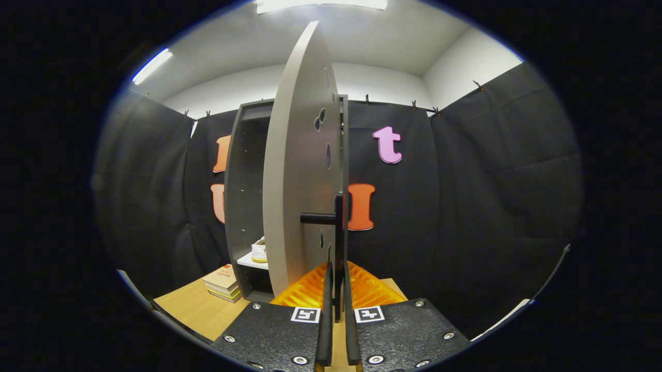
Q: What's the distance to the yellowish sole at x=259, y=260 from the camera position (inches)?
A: 10.4 inches.
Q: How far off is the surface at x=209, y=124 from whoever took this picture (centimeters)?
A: 85.8 centimeters.
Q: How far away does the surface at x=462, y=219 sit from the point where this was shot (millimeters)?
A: 809 millimeters.
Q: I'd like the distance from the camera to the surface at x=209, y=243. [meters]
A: 0.774 meters.
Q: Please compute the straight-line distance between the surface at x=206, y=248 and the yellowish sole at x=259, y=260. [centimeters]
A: 86.8 centimeters.
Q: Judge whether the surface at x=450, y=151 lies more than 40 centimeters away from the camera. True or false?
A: True.
